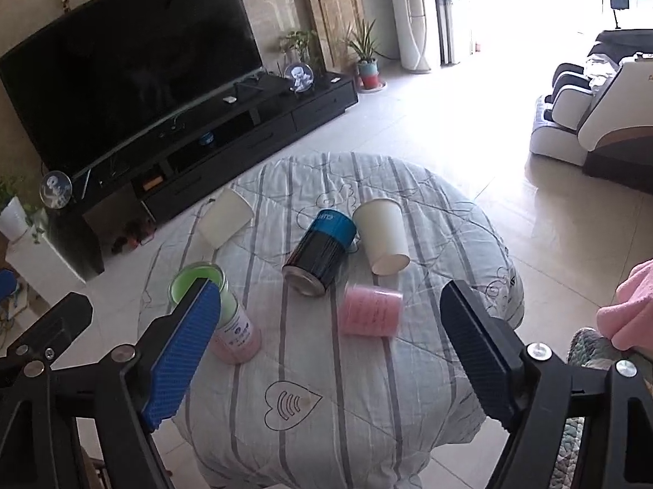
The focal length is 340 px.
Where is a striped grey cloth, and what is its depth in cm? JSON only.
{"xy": [335, 453], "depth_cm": 29.3}
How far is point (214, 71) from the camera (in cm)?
189.0
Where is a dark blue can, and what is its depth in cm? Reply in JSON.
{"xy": [319, 252], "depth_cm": 44.7}
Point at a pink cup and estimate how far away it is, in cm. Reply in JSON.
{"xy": [370, 310], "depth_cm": 36.7}
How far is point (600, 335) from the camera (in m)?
0.595
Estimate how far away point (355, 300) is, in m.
0.374
